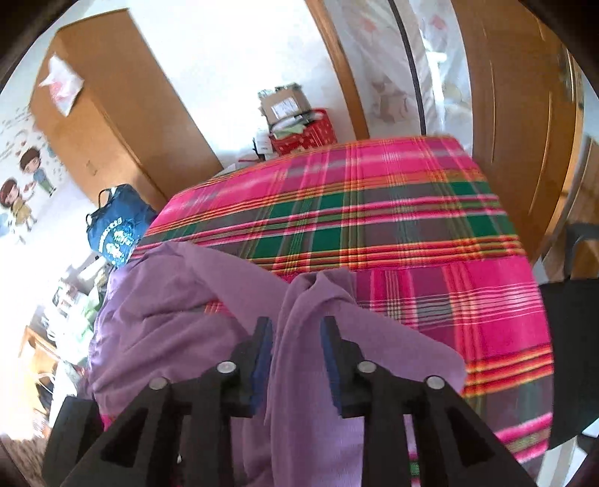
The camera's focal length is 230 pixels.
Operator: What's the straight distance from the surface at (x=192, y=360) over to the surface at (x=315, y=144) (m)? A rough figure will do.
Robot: 1.08 metres
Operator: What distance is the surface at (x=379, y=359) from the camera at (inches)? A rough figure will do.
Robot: 5 inches
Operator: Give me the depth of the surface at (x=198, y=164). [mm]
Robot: 1309 millimetres
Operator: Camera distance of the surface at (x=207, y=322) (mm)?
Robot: 249 millimetres
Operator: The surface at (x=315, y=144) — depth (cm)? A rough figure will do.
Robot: 102 centimetres
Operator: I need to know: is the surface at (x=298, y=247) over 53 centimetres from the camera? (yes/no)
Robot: no
